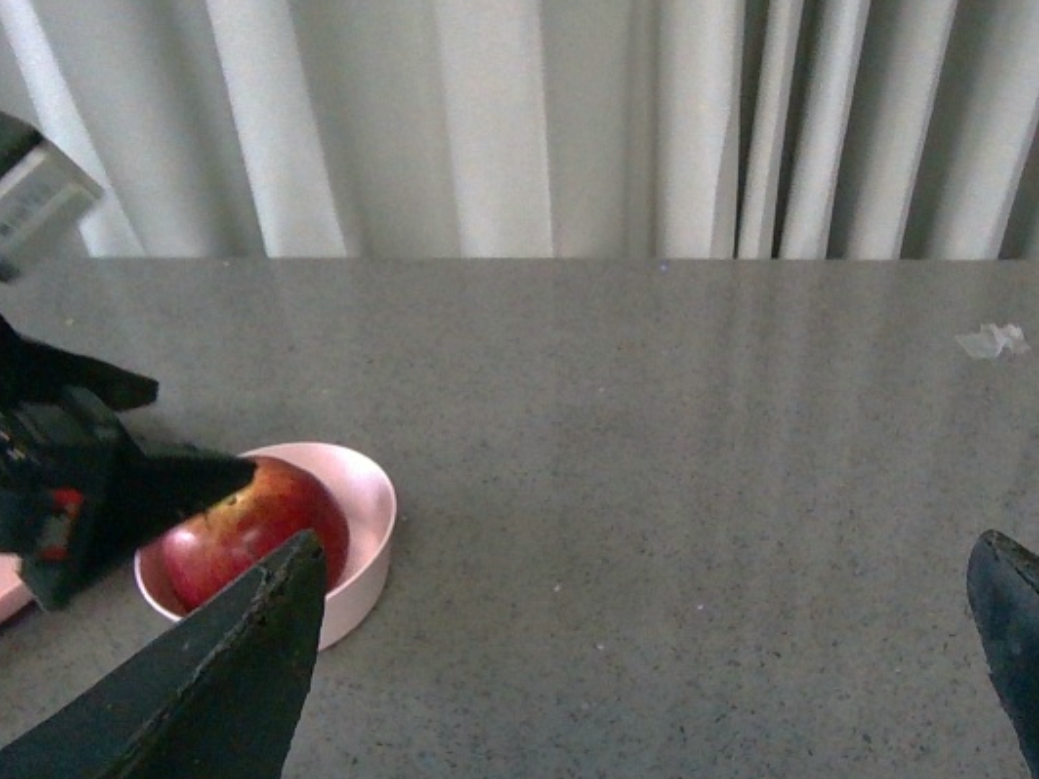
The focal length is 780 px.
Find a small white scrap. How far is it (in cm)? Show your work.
Pixel: (987, 344)
Endpoints: (957, 341), (1026, 341)
Apparent size = 1026 - 957 = 69 px
True size ≈ 5.1 cm
Depth = focal length * true size / apparent size = 780 * 5.1 / 69 = 57.7 cm
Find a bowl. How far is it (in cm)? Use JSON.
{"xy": [362, 491], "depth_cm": 40.7}
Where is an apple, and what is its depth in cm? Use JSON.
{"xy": [223, 539], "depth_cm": 32.6}
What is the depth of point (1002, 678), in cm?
9.3
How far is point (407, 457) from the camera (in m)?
0.478
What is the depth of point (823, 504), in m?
0.442
